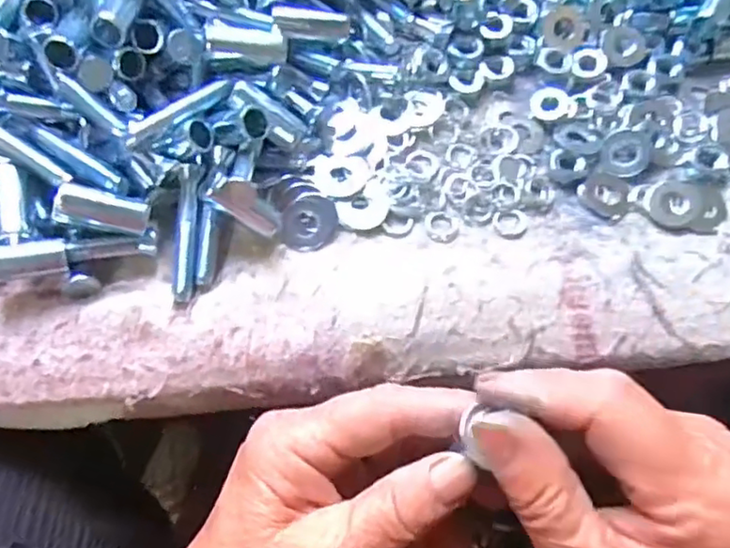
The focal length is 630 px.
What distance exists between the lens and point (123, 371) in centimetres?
24.3

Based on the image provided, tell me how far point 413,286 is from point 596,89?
134mm

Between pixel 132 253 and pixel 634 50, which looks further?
pixel 634 50

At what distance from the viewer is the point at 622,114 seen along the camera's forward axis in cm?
29.8

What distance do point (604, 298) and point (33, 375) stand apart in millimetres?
230

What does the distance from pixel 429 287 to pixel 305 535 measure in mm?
110

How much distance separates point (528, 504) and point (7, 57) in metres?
0.25

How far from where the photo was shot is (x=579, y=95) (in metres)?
0.30

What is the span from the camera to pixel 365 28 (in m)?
0.28

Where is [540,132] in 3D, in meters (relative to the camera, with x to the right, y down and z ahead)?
(0.080, -0.065, 0.292)

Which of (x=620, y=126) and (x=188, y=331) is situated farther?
(x=620, y=126)

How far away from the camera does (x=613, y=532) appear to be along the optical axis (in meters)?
0.18

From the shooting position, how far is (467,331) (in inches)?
9.97

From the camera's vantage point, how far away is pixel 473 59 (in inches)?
11.81

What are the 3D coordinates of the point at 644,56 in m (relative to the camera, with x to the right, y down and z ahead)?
(0.134, -0.104, 0.307)

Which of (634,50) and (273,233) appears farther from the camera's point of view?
(634,50)

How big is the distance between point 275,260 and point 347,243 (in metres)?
0.03

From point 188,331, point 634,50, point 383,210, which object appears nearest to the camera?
point 188,331

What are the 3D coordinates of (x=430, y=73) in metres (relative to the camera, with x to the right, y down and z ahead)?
(0.031, -0.094, 0.296)

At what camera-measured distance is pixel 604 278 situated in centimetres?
26.4

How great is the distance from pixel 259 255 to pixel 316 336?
4.3 centimetres

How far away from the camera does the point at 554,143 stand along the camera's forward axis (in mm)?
290

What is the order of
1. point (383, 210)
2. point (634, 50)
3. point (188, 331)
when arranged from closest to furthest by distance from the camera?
point (188, 331), point (383, 210), point (634, 50)
